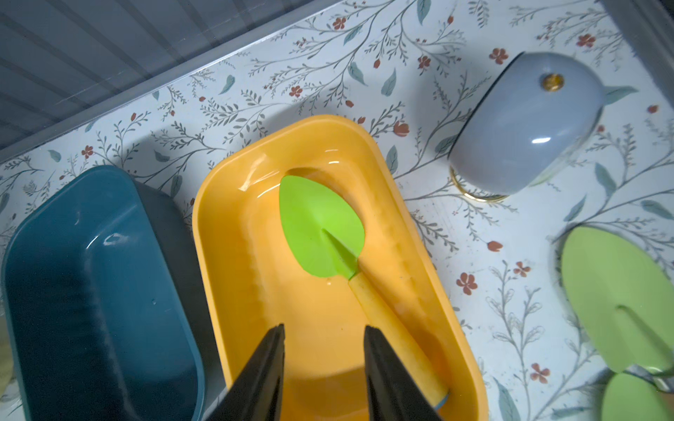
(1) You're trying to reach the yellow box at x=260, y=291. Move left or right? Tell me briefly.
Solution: Confirmed: left.
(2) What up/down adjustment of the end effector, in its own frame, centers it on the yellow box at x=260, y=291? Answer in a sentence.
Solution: Go 8.8 cm down.
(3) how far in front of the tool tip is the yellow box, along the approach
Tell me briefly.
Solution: About 11.2 cm along the axis.
